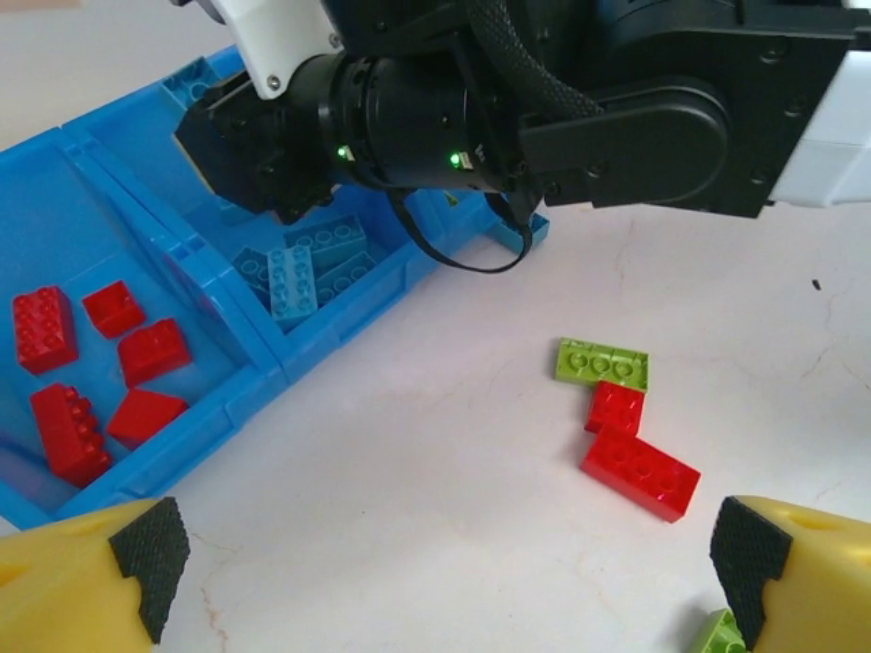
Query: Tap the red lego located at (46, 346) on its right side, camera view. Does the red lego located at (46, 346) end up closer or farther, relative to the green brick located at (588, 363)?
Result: Farther.
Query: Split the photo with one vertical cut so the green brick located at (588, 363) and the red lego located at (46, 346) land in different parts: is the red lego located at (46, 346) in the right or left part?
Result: Left.
